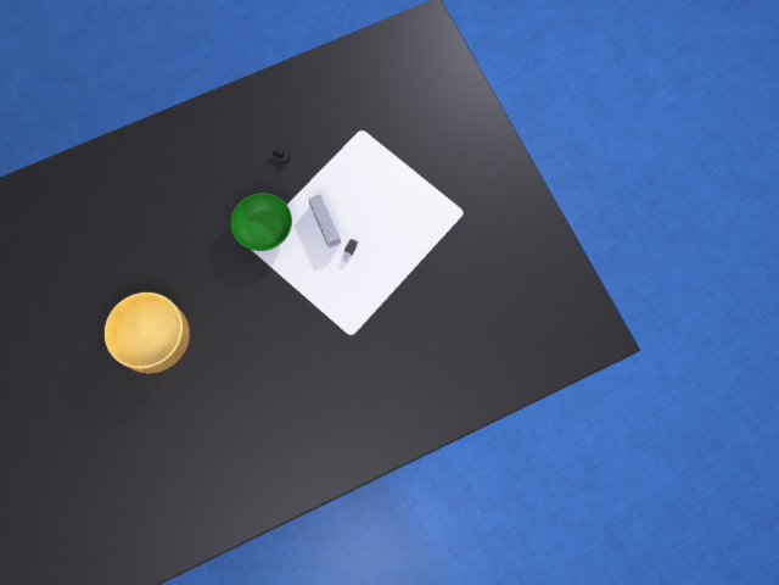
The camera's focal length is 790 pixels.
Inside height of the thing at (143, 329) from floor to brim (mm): 38
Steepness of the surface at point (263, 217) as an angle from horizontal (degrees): 1
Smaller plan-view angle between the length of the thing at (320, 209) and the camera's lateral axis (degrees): 66
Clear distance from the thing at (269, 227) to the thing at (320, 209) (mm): 32
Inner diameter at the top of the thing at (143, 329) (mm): 104
